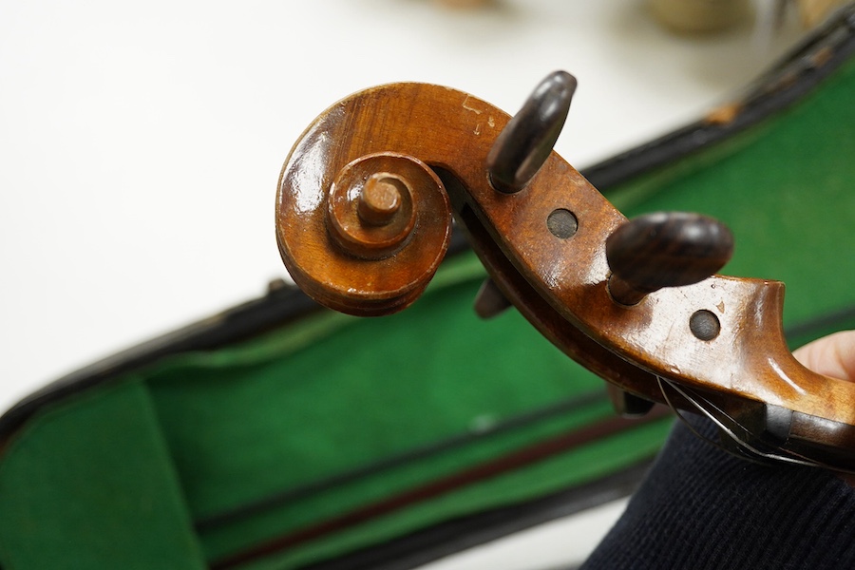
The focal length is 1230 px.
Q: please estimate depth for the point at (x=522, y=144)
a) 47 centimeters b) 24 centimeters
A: b
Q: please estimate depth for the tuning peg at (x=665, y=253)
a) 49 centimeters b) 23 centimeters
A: b
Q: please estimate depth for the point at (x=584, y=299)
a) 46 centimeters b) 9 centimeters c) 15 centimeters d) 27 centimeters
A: d
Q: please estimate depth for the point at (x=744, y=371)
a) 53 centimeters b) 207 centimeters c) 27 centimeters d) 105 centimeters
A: c
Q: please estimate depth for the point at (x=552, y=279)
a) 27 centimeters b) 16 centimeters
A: a
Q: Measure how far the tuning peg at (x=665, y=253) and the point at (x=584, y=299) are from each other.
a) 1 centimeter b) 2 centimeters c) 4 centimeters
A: c
